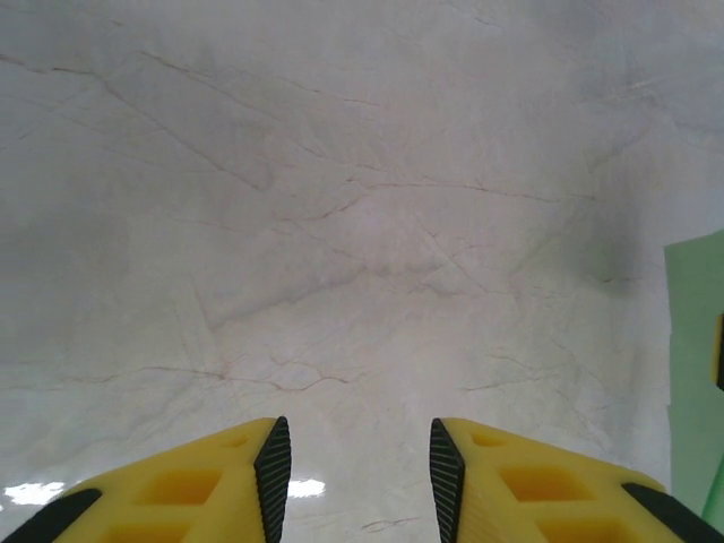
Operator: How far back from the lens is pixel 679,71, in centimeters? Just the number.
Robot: 31.9
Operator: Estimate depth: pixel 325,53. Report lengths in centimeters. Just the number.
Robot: 17.0
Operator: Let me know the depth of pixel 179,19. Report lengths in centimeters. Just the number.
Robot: 14.2
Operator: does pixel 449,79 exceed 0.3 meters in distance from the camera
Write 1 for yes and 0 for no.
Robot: 0
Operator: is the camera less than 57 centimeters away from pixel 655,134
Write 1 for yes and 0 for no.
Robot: 1
